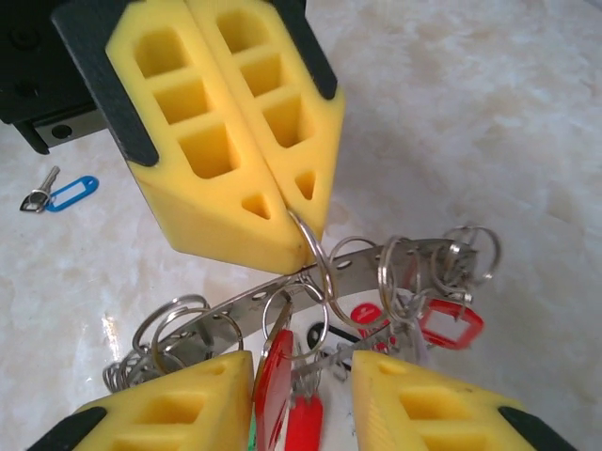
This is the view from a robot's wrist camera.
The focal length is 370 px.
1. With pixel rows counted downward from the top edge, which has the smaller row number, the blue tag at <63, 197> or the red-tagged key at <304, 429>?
the blue tag
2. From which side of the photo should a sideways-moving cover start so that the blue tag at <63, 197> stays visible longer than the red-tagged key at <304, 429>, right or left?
right
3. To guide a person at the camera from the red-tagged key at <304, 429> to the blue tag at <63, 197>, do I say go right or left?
left
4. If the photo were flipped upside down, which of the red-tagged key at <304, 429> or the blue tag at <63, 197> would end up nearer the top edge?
the red-tagged key
